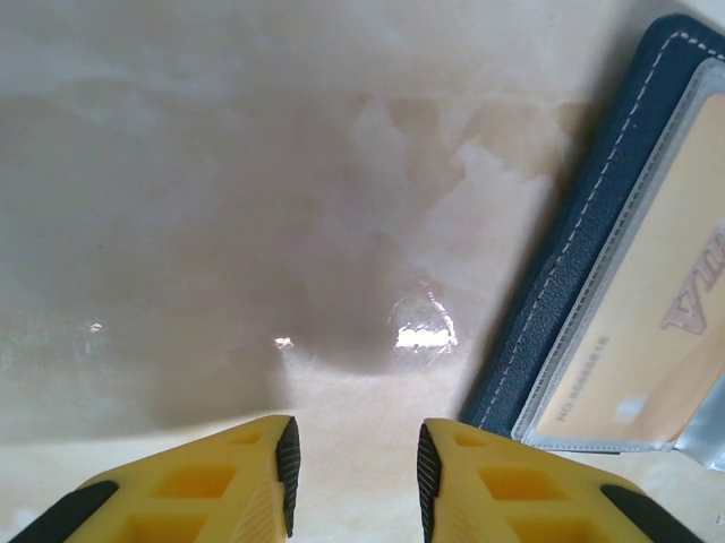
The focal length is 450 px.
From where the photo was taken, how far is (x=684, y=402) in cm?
12.3

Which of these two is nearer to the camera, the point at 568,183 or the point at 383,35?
the point at 383,35

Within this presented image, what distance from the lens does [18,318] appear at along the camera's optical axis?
0.079 meters

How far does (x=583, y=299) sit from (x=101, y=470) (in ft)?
0.371

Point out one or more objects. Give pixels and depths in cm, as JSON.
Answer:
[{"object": "orange card", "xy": [668, 341], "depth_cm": 11.2}]

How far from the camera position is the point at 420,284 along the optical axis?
9.8 centimetres

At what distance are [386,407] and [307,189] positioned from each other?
58mm

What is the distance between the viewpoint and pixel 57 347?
82mm

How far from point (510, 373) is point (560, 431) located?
0.082ft

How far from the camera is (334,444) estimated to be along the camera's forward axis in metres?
0.110

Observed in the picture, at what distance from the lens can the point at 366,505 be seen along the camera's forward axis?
12.1cm

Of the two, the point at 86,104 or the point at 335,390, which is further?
the point at 335,390

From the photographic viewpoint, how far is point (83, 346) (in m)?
0.084

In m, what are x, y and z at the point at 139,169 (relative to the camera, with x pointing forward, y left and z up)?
(0.074, 0.036, 0.018)

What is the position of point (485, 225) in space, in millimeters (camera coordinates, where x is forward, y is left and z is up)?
(96, -28, 11)

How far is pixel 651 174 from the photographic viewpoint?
0.091m

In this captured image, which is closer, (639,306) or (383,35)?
(383,35)

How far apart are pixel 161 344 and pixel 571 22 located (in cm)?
10.0
